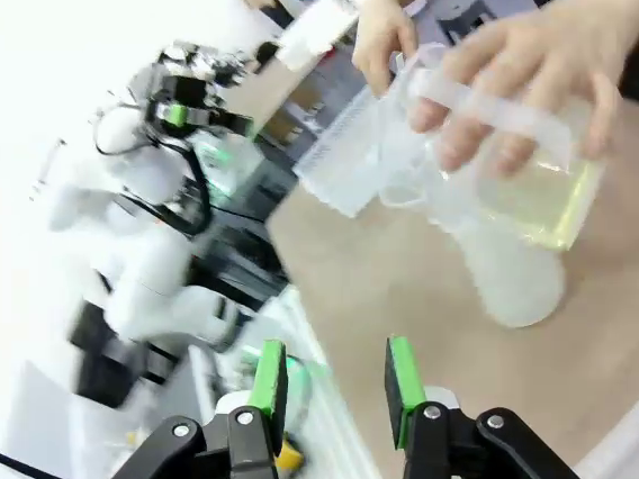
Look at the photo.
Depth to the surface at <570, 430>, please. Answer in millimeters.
306
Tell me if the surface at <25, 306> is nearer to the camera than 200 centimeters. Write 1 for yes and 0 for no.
0
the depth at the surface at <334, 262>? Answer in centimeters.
73.3
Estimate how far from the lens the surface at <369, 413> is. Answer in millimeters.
499
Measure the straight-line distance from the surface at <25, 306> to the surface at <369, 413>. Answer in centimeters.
320.0
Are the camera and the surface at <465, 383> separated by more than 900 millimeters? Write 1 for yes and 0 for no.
0
